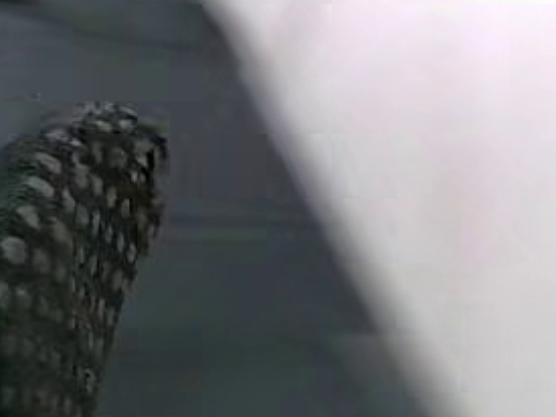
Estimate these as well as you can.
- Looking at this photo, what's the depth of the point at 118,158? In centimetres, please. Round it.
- The point at 118,158 sits about 9 cm away.
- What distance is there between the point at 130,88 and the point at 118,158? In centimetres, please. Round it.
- ~45 cm
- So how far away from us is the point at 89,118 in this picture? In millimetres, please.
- Around 91 mm.
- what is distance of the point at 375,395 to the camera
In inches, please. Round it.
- Approximately 15 in.
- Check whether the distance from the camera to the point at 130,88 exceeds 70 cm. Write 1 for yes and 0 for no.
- 0
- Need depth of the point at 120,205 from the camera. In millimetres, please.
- I'd say 89 mm.
